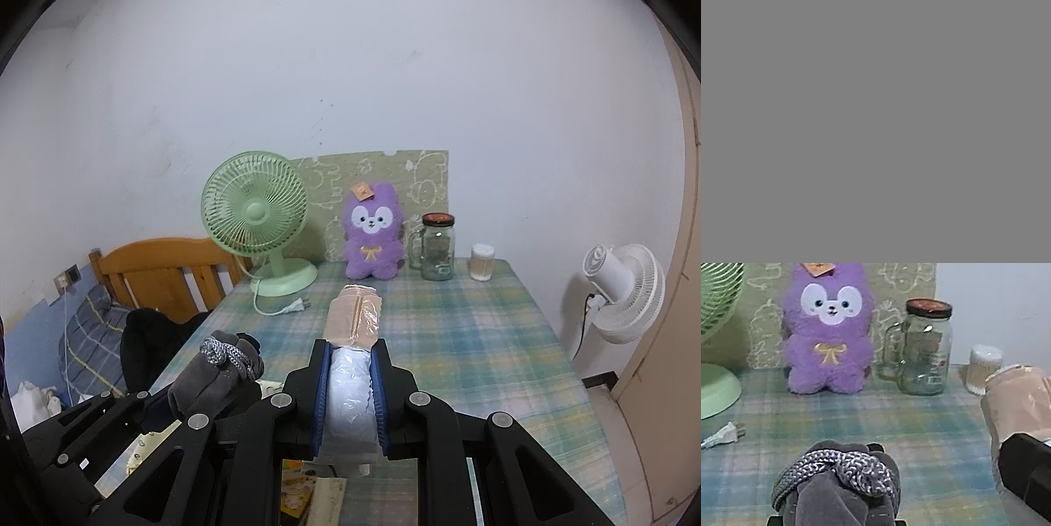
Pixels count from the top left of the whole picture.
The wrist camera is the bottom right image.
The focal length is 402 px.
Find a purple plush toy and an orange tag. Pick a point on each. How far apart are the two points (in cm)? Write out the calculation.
Purple plush toy: pixel (827, 326), depth ≈ 57.4 cm
Orange tag: pixel (814, 263), depth ≈ 58.1 cm
Difference across the image ≈ 10.7 cm
Depth difference = 58.1 − 57.4 = 0.7 cm
Straight-line distance = √(difference across the image² + depth difference²) = √(10.7² + 0.7²) = 10.7 cm
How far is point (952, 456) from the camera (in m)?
0.484
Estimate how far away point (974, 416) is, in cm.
57.1
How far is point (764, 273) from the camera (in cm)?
61.6
